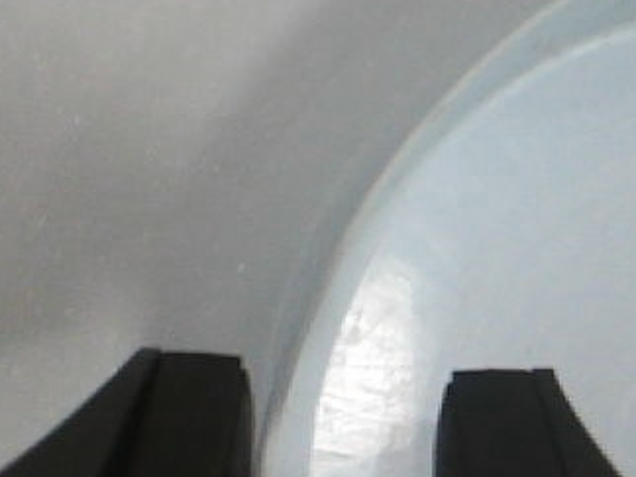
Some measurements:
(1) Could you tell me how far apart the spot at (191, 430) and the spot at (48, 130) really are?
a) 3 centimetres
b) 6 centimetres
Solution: b
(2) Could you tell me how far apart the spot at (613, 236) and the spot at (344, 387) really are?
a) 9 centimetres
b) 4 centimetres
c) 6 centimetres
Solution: c
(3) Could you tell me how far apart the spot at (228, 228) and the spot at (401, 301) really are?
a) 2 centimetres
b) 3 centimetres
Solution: b
